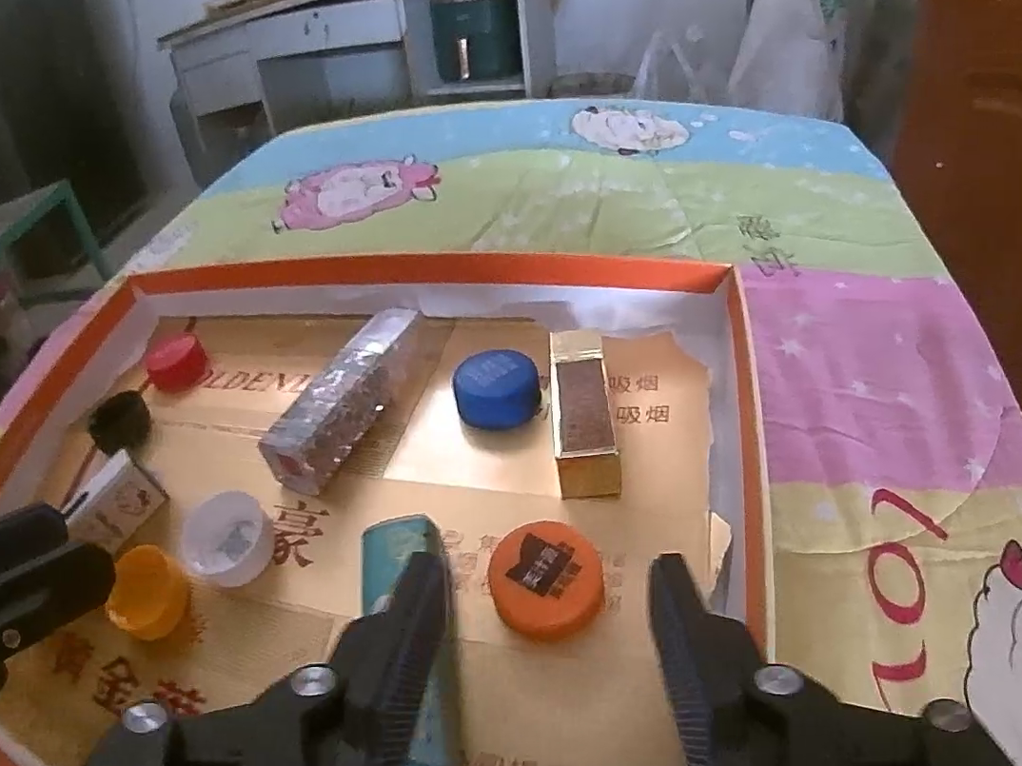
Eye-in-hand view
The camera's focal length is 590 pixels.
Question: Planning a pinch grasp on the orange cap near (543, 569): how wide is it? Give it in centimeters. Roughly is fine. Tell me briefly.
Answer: Side to side, the width of the orange cap near (543, 569) is about 3 centimetres.

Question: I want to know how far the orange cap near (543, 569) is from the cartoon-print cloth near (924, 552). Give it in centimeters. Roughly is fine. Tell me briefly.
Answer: The orange cap near (543, 569) and the cartoon-print cloth near (924, 552) are 12 centimetres apart.

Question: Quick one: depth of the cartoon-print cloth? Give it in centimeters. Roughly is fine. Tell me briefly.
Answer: From the viewpoint of this photo, the cartoon-print cloth is 15 centimetres away.

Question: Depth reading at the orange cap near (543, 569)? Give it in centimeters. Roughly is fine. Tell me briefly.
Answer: The z-distance from the camera to the orange cap near (543, 569) is 14 centimetres.

